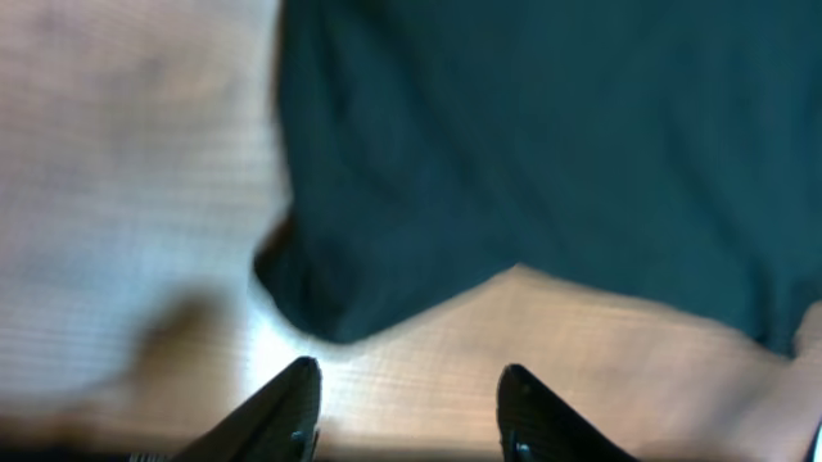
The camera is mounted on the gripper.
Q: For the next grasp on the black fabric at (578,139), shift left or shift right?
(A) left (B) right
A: B
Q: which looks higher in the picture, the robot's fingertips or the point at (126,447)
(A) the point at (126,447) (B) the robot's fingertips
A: B
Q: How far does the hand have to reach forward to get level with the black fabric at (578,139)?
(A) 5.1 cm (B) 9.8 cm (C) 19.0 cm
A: C
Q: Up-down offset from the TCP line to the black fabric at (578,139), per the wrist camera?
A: 1.0 cm up
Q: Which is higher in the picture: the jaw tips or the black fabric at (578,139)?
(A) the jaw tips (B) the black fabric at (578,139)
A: B
